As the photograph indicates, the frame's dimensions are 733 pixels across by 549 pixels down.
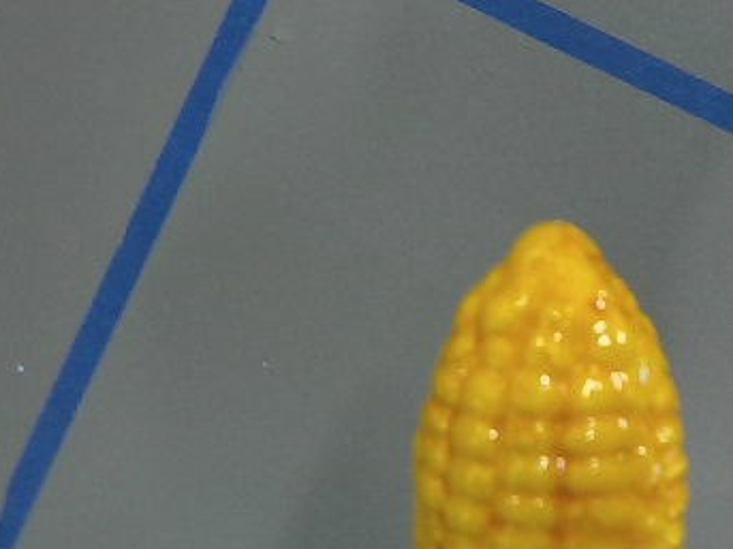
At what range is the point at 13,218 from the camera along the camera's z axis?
0.315 m

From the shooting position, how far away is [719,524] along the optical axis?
28.7 centimetres

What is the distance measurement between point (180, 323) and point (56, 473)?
0.208ft

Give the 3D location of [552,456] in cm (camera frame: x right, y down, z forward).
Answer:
(2.6, 2.6, 14.1)

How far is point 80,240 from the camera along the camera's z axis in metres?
0.312

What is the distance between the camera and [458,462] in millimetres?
147

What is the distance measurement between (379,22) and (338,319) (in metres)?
0.089

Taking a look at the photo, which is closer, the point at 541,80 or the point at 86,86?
the point at 541,80

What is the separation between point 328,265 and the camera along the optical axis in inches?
11.76

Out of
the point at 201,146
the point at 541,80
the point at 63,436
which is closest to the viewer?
the point at 541,80

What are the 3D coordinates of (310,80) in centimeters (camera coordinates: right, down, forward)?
(-1.7, -5.8, 29.3)

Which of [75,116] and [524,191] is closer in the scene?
[524,191]

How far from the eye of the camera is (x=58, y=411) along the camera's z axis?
321 mm

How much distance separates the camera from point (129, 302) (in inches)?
12.27

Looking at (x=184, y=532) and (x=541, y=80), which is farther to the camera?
(x=184, y=532)

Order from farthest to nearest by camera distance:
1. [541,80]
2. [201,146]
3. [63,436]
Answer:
1. [63,436]
2. [201,146]
3. [541,80]

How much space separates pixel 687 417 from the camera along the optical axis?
285 mm

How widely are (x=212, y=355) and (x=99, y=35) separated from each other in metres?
0.103

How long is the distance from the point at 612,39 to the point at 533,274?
14.5 cm

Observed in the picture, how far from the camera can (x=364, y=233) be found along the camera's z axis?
295 millimetres

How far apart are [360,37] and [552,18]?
0.057 metres

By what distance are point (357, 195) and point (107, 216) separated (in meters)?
0.078

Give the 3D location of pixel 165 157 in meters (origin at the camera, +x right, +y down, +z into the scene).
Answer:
(-0.061, -0.036, 0.303)
